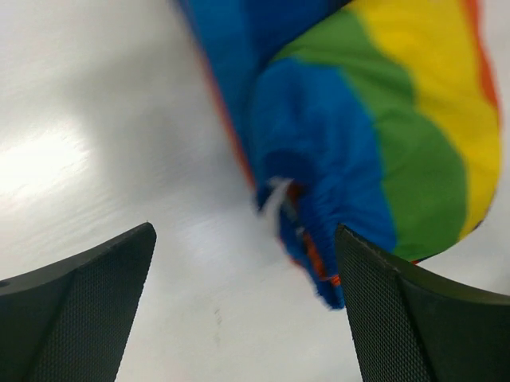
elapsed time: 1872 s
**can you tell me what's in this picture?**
a blurry close-up of a crumpled, multicolored piece of fabric-like material on a pale, shiny surface, with two dark gripper fingers at the bottom.

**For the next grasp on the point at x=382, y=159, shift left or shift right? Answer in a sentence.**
Compared with the jaws, the point at x=382, y=159 is off to the right.

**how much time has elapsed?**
1872 s

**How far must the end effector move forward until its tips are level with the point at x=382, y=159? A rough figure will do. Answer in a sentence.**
For the fingertips to be even with the point at x=382, y=159, the arm must advance 9 centimetres.

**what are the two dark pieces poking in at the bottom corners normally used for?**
gripping and picking things up

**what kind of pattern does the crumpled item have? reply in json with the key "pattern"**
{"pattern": "wide color bands"}

